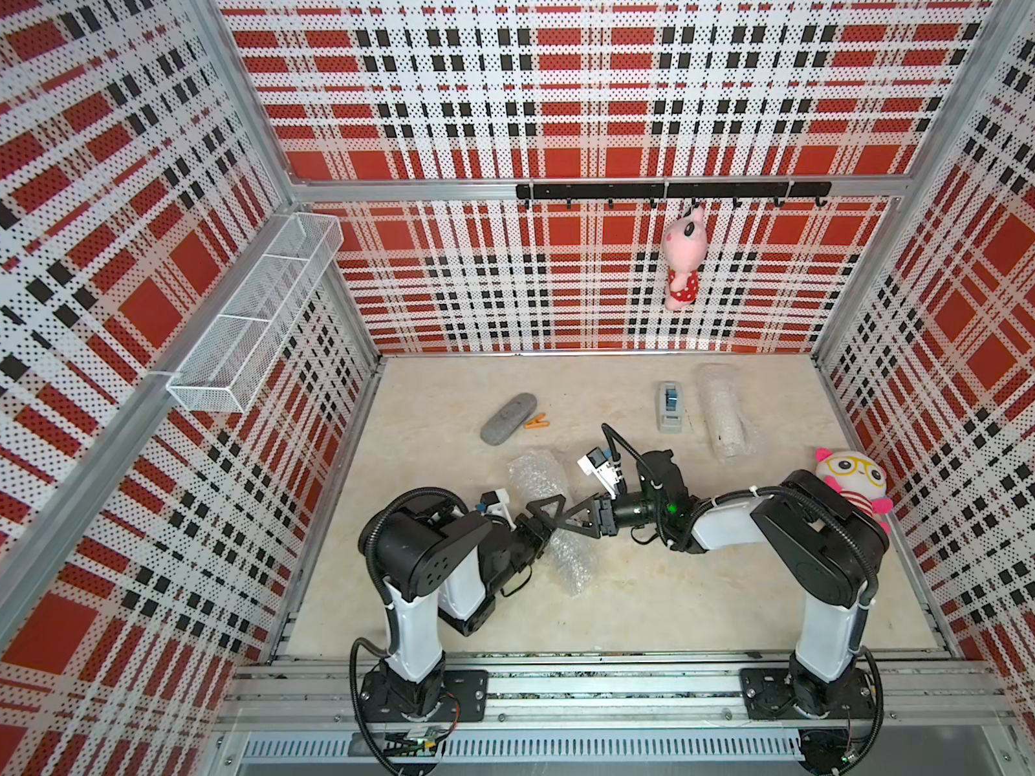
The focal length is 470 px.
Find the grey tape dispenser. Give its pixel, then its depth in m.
(670, 395), 1.081 m
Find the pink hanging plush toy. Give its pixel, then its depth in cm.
(682, 247), 92.4 cm
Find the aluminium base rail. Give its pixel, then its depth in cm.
(309, 716), 73.3 cm
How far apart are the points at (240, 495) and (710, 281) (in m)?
1.044
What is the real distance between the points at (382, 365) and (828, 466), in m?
1.089
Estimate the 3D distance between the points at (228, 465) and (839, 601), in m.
0.895
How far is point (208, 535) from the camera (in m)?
0.726
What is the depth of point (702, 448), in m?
1.059
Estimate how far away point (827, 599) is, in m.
0.512
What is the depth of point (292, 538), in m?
0.937
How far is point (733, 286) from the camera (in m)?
1.136
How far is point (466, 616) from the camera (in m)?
0.680
